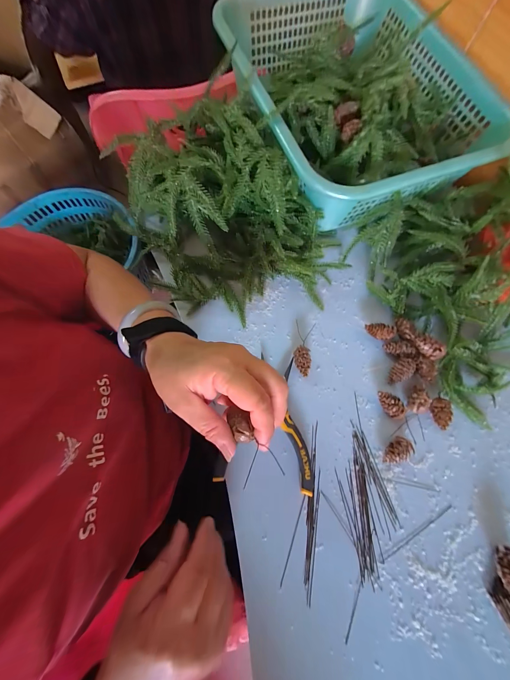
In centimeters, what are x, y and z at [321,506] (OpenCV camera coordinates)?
(7.2, 18.2, 27.0)

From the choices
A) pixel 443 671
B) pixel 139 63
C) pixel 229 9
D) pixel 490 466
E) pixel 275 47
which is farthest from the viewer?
pixel 139 63

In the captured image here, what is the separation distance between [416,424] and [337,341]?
13.4cm

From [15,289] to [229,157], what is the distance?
26.0 cm

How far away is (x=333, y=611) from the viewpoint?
0.794 ft

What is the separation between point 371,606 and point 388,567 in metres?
0.037

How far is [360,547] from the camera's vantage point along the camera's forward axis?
0.843 feet

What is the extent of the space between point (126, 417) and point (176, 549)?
0.140m

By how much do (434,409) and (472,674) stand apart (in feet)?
0.762

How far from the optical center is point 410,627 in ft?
0.776

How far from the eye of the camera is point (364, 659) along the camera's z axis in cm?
22.8

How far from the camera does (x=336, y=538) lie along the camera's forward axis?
0.260 m

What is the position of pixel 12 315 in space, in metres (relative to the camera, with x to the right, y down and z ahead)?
(-0.199, -0.020, 0.204)

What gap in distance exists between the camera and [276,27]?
0.391 m

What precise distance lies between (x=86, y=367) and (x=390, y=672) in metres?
0.405

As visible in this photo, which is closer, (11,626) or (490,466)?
(11,626)

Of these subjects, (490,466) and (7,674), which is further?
(490,466)

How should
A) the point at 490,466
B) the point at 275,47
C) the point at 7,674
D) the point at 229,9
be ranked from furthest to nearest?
the point at 275,47
the point at 229,9
the point at 490,466
the point at 7,674

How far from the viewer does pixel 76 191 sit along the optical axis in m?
0.845

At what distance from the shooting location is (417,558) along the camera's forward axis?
254 millimetres

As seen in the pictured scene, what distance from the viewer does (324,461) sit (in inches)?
11.26

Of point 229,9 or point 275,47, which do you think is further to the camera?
point 275,47

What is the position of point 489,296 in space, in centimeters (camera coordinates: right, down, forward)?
(26.2, -4.9, 27.7)
